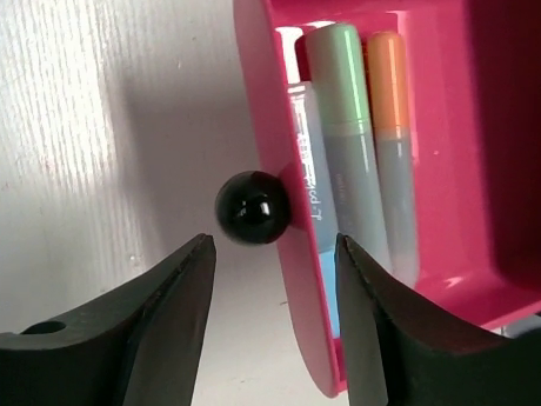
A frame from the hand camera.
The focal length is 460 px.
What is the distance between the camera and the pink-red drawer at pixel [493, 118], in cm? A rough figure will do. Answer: About 22 cm.
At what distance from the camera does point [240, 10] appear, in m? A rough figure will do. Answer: About 0.17 m.
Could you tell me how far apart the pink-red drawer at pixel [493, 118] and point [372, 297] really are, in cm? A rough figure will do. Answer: About 17 cm.
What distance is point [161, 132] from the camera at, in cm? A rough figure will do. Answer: About 28 cm.
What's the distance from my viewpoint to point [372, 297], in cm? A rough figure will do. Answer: About 9 cm.
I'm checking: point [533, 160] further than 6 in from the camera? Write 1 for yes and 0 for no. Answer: 1
